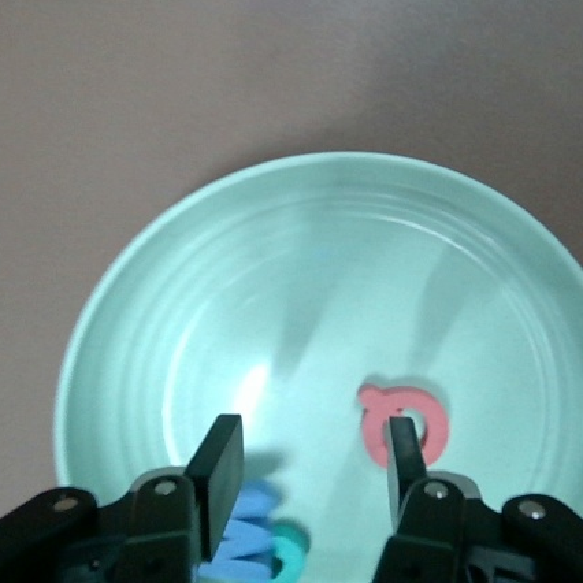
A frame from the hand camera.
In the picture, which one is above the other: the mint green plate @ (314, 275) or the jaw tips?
The mint green plate @ (314, 275).
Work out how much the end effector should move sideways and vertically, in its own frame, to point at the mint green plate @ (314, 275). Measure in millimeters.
3 mm left, 53 mm up.
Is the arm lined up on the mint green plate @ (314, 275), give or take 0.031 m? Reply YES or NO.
NO.
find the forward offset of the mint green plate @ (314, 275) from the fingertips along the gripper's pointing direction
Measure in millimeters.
~42 mm.
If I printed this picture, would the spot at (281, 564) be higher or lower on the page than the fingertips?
Lower.
